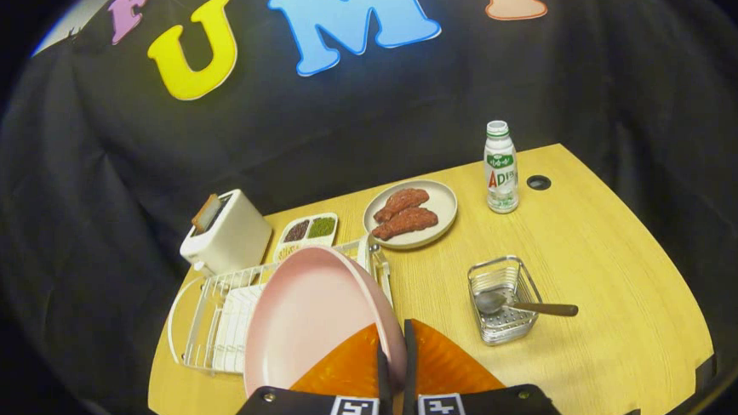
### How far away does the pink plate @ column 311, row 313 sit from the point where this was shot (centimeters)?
Approx. 22cm.

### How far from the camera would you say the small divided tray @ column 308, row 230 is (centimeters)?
Approx. 65cm.

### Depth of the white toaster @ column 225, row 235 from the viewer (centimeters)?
Approx. 54cm.

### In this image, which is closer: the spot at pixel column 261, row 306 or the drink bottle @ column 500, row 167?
The spot at pixel column 261, row 306.

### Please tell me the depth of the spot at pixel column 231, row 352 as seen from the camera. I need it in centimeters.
Approx. 41cm.

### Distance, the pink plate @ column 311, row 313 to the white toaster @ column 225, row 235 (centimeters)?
Approx. 41cm.

